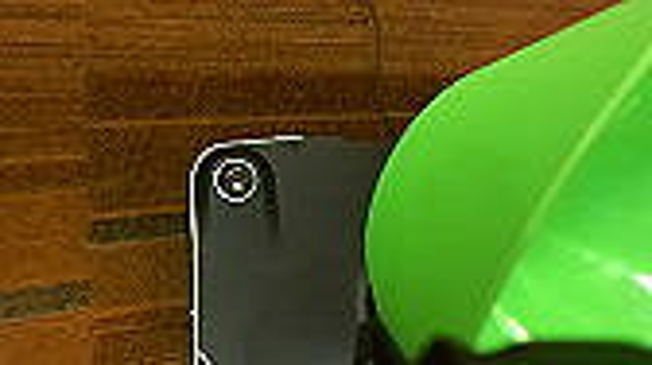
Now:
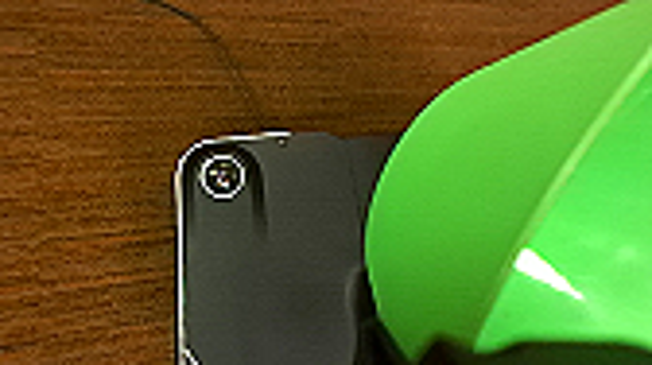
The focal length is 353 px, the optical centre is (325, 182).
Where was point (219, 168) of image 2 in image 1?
[232, 172]
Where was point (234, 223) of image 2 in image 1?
[247, 226]
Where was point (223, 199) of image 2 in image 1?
[236, 203]
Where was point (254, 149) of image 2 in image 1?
[266, 153]
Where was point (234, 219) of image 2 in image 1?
[247, 223]
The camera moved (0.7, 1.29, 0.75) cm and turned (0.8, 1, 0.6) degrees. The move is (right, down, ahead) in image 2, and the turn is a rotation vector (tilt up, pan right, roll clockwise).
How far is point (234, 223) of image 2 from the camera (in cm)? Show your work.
Match in image 1: (247, 226)
Lens distortion: small
Corrected for the turn = (247, 226) rotated by (-0.8, -1, -0.6) degrees = (241, 232)
Shift in y = 232 - 223 = 9 px, too small to triangulate
Depth ~ 43.5 cm
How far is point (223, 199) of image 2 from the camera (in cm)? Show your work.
Match in image 1: (236, 203)
Lens distortion: small
Corrected for the turn = (236, 203) rotated by (-0.8, -1, -0.6) degrees = (230, 209)
Shift in y = 209 - 199 = 10 px
Pixels from centre = 209 - 182 = 27 px
Depth = (focal length * move down - pixels from centre * move ahead) / shift = (353 * 1.29 - 27 * 0.75) / 10 = (455.37 - 20.25) / 10 = 435.12 / 10 = 43.5 cm
